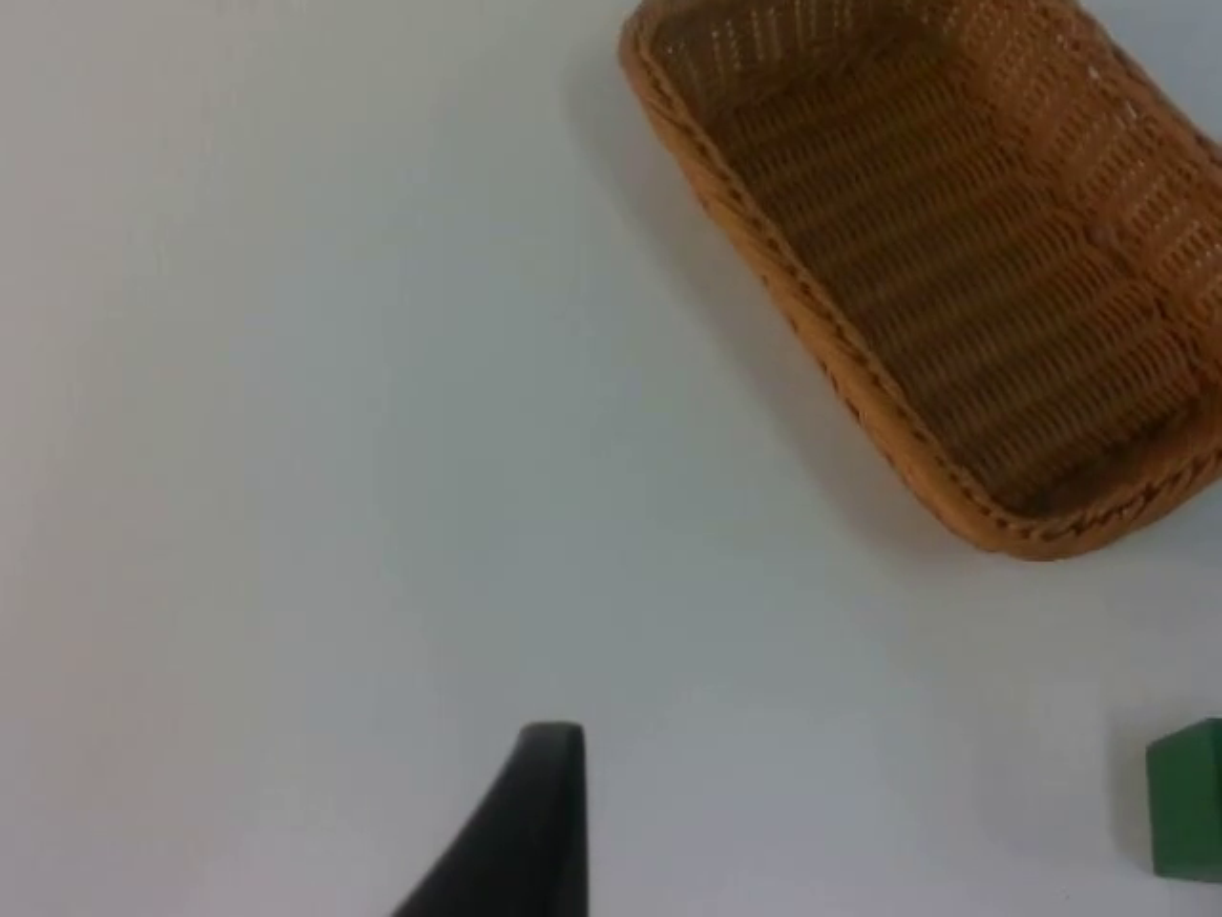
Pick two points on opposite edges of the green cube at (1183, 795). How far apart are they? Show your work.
Physical span ≈ 5.0 cm
Edges: (1183, 730), (1183, 877)
Span in pixels = 877 - 730 = 147 px
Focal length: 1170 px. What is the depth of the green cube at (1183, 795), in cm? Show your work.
Depth = focal length * physical span / span in pixels = 1170 * 5.0 / 147 = 39.8 cm
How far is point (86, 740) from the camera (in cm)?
42.2
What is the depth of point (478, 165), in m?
0.538
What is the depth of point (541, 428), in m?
0.484
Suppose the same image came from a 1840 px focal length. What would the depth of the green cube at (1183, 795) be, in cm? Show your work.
Depth = focal length * physical span / span in pixels = 1840 * 5.0 / 147 = 62.6 cm
